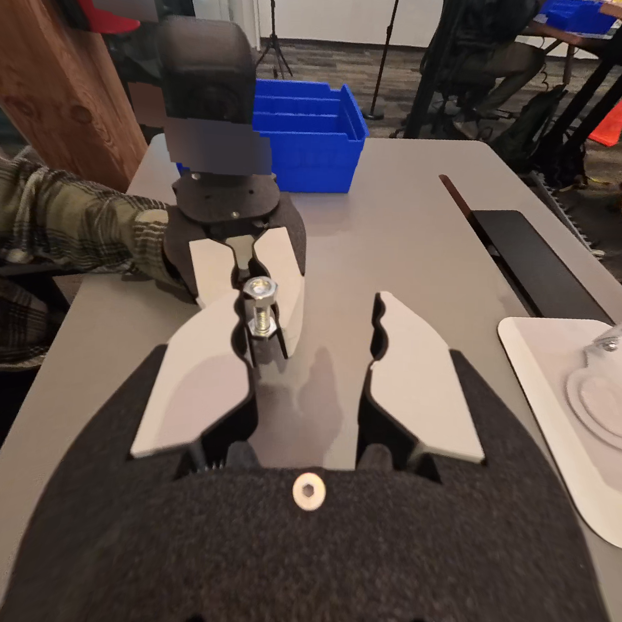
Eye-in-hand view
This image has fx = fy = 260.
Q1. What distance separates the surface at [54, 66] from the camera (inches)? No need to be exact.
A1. 18 inches

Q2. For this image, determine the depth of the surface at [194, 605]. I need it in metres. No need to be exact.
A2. 0.04 metres

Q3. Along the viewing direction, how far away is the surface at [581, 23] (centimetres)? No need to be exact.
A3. 144 centimetres

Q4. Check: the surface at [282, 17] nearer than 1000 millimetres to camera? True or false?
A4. false

